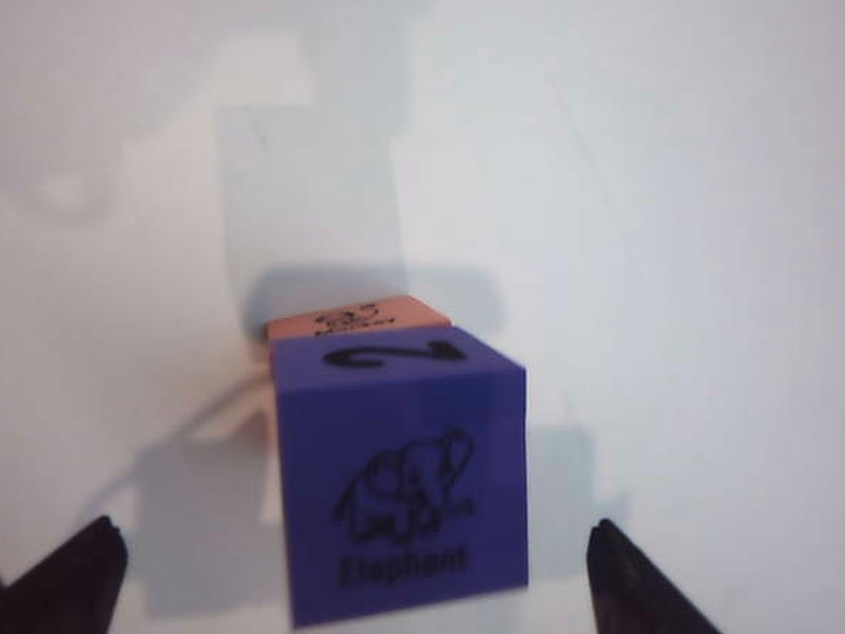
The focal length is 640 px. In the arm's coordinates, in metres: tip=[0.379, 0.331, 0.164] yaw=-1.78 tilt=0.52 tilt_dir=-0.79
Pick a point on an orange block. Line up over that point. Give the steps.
Orange block: pixel (357, 321)
Spot straight below the gripper: (329, 473)
Gap right in the picture ≈ 0.019 m
Gap up in the picture ≈ 0.017 m
Picture right, in the arm's axes = (cos(yaw), sin(yaw)) = (cos(-1.78), sin(-1.78)) = (-0.208, -0.978)
Picture up, in the arm's axes = (-sin(yaw), cos(yaw)) = (0.978, -0.208)
Move = gap right * picture right + gap up * picture up = 0.019 * (-0.208, -0.978) + 0.017 * (0.978, -0.208) = (0.013, -0.022) m
Goal = tip + move = (0.379, 0.331) + (0.013, -0.022) = (0.392, 0.309) m
Distance to move = sqrt(0.013^2 + (-0.022)^2) = 0.026 m
Lined up before moving (within 0.02 m)? 0.026 >= 0.02, so no
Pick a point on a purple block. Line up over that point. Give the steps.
Purple block: pixel (402, 473)
Spot straight below the gripper: (329, 473)
Gap right in the picture ≈ 0.014 m
Gap up in the picture ≈ -0.001 m
Picture right, in the arm's axes = (cos(yaw), sin(yaw)) = (cos(-1.78), sin(-1.78)) = (-0.208, -0.978)
Picture up, in the arm's axes = (-sin(yaw), cos(yaw)) = (0.978, -0.208)
Move = gap right * picture right + gap up * picture up = 0.014 * (-0.208, -0.978) + (-0.001) * (0.978, -0.208) = (-0.004, -0.013) m
Goal = tip + move = (0.379, 0.331) + (-0.004, -0.013) = (0.375, 0.318) m
Distance to move = sqrt((-0.004)^2 + (-0.013)^2) = 0.014 m
Lined up before moving (within 0.02 m)? 0.014 < 0.02, so yes
